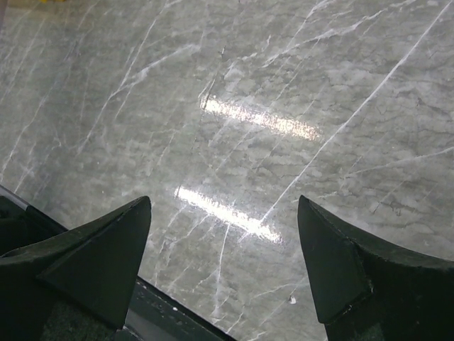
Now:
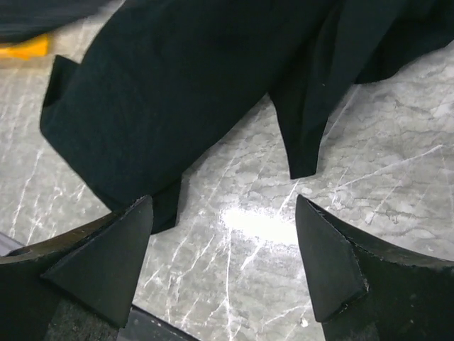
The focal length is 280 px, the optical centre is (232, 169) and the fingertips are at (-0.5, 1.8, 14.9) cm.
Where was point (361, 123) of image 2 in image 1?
[381, 116]
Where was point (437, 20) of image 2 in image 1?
out of view
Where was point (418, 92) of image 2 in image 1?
[441, 94]
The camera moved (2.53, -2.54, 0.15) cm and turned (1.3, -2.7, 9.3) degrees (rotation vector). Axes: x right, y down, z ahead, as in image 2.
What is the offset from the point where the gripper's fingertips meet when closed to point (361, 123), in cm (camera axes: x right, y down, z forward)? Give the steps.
Match in image 1: (381, 116)
Lens distortion: small
Without the rotation = (381, 116) rotated by (-1.3, 2.7, -9.3) degrees = (387, 96)
Disparity in y = 96 - 123 = -27 px
Pixels from centre = 96 - 169 = -73 px
Depth = (focal length * move down - pixels from centre * move ahead) / disparity = (280 * (-2.54) - (-73) * 0.15) / (-27) = (-711.2 - (-10.95)) / (-27) = -700.25 / (-27) = 25.9 cm
Right of the camera = (x - centre x) * depth / focal length = (361 - 232) * 25.9 / 280 = 11.9 cm
Down from the camera = (y - centre y) * depth / focal length = (123 - 169) * 25.9 / 280 = -4.3 cm
From the fingertips = (right, down, depth) - fingertips = (11.9, -4.3, 25.9) - (-0.5, 1.8, 14.9) = (12.4, -6.1, 11.0) cm
Is that point where the fingertips would close? no
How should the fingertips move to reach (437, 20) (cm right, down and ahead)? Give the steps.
Match in image 1: out of view, so can't triangulate
Depth by eye: about 21.9 cm
Right of the camera: about 16.2 cm
Down from the camera: about -11.8 cm
From the fingertips = (right, down, depth) - fingertips = (16.2, -11.8, 21.9) - (-0.5, 1.8, 14.9) = (16.7, -13.6, 7.0) cm
Is that point where the fingertips would close? no
